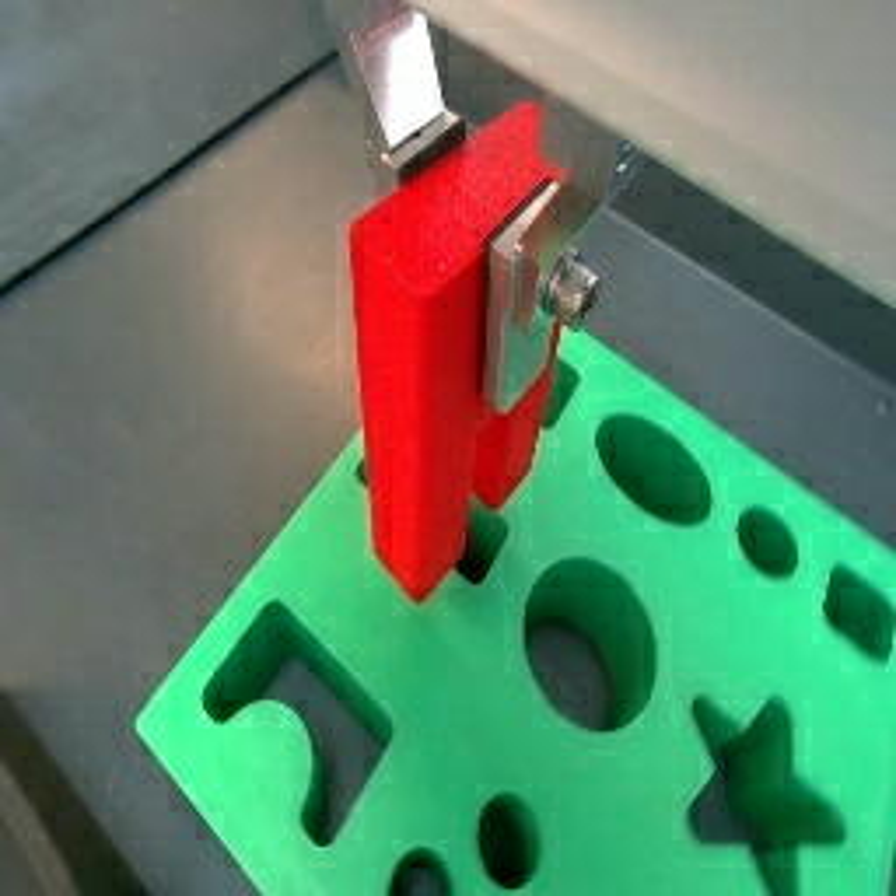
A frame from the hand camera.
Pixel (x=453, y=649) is 5.0 cm above the work surface.
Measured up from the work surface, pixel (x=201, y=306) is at 0.0 cm.
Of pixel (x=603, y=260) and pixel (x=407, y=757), pixel (x=407, y=757) is higher.
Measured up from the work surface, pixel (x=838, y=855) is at 5.1 cm.
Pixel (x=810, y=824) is 3.8 cm above the work surface.
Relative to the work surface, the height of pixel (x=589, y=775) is 5.0 cm.
